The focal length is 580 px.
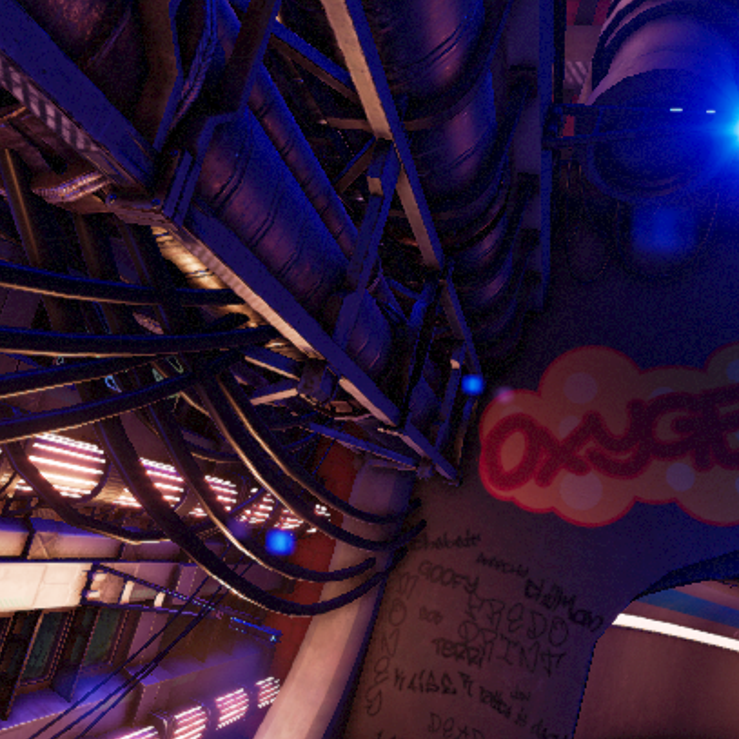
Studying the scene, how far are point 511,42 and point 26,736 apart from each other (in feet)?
36.5

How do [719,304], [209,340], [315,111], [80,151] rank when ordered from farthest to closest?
[719,304] → [315,111] → [209,340] → [80,151]

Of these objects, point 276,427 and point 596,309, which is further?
point 596,309

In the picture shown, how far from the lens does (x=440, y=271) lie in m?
8.00

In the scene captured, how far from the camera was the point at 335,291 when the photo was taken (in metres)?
5.73

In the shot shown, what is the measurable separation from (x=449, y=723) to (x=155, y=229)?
1155 centimetres

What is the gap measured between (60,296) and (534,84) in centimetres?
631

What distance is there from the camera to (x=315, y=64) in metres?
5.56

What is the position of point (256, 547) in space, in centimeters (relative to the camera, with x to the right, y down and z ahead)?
(-132, 212, 664)

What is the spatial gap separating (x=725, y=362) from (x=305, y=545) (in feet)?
36.4

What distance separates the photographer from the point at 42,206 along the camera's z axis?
11.2 ft

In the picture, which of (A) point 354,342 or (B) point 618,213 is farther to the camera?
(B) point 618,213

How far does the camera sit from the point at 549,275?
43.1 feet

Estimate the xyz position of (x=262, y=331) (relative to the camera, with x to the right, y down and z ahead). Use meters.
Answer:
(-0.87, -0.27, 4.90)

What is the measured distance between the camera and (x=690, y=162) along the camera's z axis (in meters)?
10.9

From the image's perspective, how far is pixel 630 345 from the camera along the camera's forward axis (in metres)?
12.9

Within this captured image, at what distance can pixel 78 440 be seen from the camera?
813cm

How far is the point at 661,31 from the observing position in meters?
10.7

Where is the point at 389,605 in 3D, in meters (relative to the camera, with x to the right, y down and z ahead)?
(0.45, 5.38, 12.48)

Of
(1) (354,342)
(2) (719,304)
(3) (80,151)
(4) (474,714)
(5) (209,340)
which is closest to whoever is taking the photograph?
(3) (80,151)

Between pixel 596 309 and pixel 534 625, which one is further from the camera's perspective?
pixel 596 309

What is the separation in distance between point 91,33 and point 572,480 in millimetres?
11592

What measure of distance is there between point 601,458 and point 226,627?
963cm
